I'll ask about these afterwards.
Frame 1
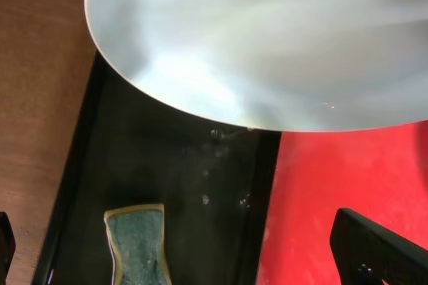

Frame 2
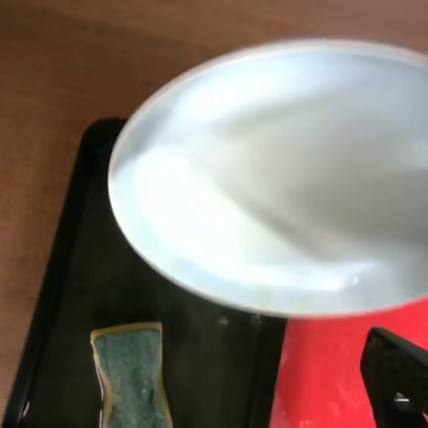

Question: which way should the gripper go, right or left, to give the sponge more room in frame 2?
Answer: right

